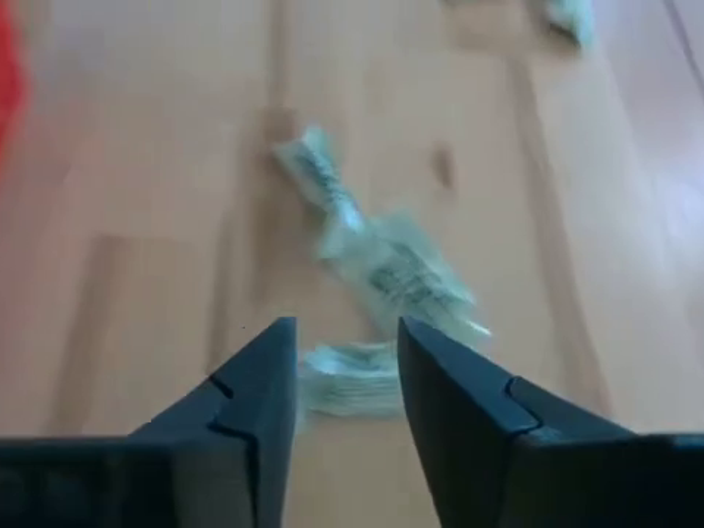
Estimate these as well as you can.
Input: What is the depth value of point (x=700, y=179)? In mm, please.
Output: 224 millimeters.
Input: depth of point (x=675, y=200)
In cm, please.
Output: 21.6 centimeters.
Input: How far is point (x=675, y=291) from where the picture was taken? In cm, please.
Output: 19.7 centimeters.
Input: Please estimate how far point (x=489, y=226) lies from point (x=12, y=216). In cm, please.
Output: 17.5 centimeters.
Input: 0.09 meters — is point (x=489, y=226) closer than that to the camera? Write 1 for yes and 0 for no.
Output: 0
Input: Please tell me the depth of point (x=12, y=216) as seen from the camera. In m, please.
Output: 0.155 meters.
